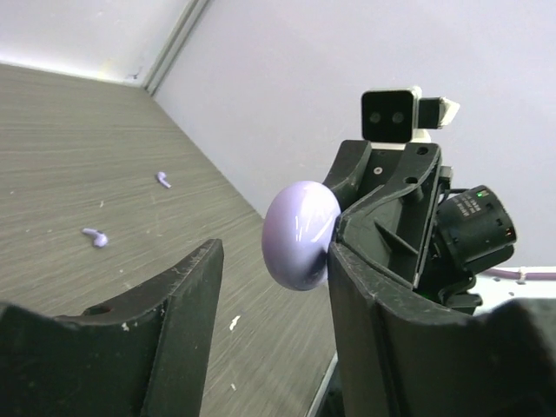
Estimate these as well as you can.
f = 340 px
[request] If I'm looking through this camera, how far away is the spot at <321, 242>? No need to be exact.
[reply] 14 cm
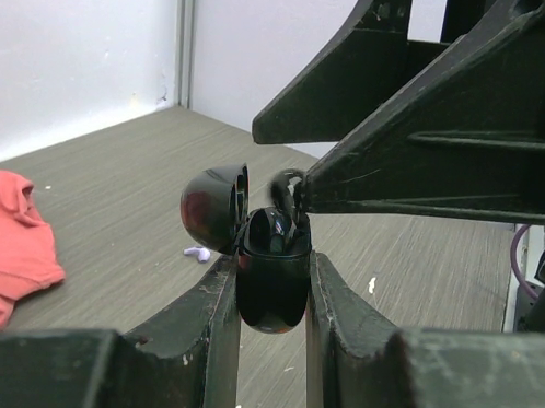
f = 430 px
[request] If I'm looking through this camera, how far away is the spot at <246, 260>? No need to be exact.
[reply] 11 cm
